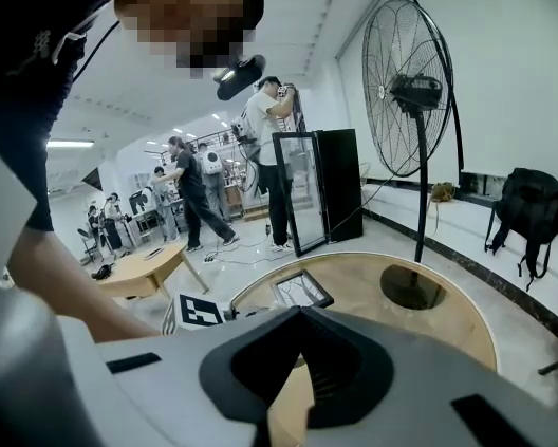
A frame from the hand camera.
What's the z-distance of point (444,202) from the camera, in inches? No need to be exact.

About 33 inches from the camera.

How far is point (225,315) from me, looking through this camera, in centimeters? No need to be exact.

That's 19 centimeters.

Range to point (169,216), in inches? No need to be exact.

About 117 inches.

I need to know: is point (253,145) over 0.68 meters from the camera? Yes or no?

yes

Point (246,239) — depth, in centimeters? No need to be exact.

Maybe 217 centimeters.

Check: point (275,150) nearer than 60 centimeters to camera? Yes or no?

no

